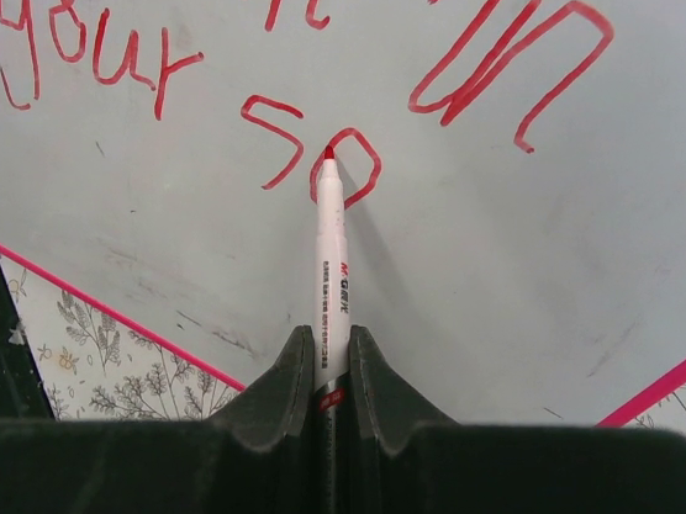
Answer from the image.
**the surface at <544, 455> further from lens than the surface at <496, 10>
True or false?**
false

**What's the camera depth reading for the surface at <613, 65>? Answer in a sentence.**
The surface at <613, 65> sits about 4.6 inches away.

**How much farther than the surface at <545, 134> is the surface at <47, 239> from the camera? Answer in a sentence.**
My estimate is 4.8 inches.

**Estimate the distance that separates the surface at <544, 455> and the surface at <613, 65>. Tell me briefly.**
Best guess: 4.5 inches.

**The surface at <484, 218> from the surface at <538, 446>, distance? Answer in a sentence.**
It comes to 4.9 inches.

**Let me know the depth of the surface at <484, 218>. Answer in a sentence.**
It's 6.0 inches away.

